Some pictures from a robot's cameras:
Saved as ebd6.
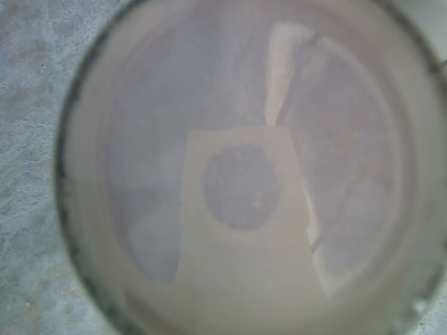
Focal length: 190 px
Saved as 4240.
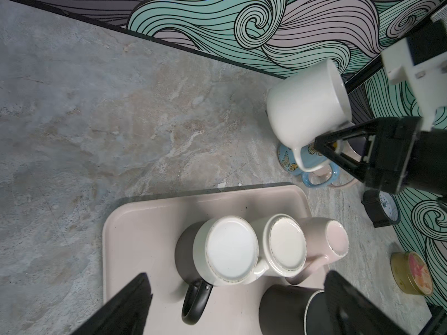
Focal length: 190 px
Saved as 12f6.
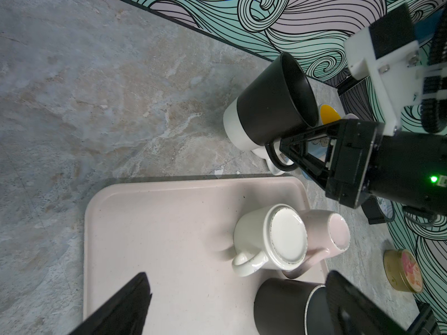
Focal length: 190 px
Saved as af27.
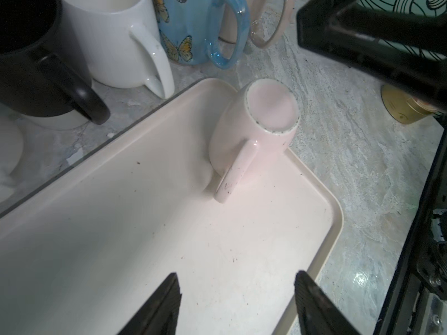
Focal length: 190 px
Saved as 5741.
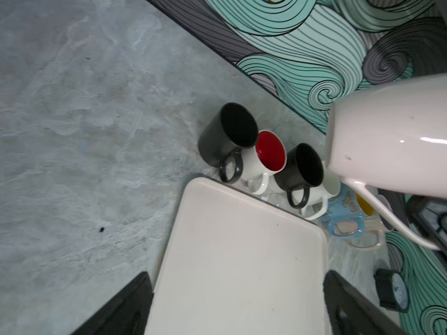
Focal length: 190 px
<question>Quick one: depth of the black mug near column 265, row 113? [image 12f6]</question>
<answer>22.0 cm</answer>
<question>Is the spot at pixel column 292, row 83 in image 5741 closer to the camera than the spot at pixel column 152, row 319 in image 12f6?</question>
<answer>no</answer>
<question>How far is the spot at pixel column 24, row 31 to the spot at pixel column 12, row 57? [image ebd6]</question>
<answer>2.4 cm</answer>
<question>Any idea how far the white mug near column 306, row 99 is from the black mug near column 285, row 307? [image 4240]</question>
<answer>25.8 cm</answer>
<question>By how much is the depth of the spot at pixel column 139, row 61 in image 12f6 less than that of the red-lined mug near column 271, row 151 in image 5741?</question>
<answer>7.5 cm</answer>
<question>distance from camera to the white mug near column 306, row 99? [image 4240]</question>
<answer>22.2 cm</answer>
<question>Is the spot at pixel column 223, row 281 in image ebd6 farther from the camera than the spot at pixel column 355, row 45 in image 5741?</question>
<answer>no</answer>
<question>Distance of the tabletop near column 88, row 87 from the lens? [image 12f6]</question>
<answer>28.1 cm</answer>
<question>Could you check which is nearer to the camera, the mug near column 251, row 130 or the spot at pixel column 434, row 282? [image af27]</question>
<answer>the mug near column 251, row 130</answer>
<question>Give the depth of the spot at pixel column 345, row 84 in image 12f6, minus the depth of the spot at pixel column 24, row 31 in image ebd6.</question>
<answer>52.7 cm</answer>
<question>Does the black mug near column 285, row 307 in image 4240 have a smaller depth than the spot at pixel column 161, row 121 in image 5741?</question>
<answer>yes</answer>
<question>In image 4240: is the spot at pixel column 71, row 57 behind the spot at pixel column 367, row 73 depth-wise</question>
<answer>no</answer>
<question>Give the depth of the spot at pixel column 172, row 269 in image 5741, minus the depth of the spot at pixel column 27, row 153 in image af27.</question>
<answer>8.6 cm</answer>
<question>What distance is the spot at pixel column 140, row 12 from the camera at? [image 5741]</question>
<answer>42.3 cm</answer>
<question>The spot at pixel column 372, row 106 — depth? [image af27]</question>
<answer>34.9 cm</answer>
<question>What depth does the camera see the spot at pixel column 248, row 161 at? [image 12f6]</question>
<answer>37.1 cm</answer>
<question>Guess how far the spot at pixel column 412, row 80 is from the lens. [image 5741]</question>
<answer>11.6 cm</answer>
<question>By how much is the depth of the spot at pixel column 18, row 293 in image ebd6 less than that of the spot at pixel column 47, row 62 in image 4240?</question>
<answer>13.0 cm</answer>
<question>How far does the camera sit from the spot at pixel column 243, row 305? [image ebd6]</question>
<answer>6.8 cm</answer>
